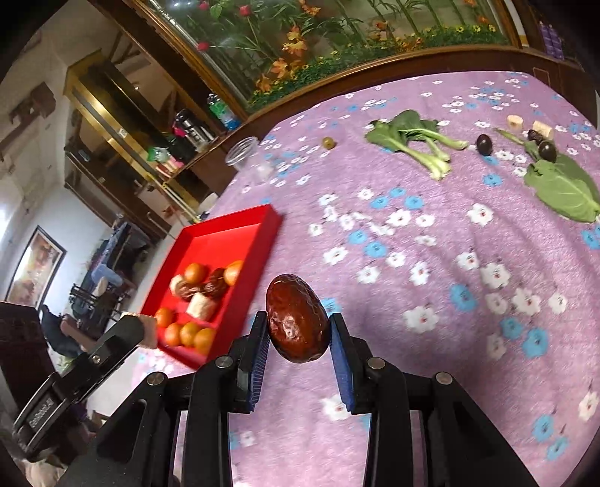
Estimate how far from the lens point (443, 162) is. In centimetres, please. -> I'd say 21.3 cm.
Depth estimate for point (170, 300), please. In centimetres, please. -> Approximately 36.5 cm.
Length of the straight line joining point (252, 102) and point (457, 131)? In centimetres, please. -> The distance is about 142.4 cm.
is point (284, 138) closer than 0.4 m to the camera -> No.
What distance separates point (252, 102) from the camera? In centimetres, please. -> 125.0 cm or so.
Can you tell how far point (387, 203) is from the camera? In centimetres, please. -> About 23.9 cm.
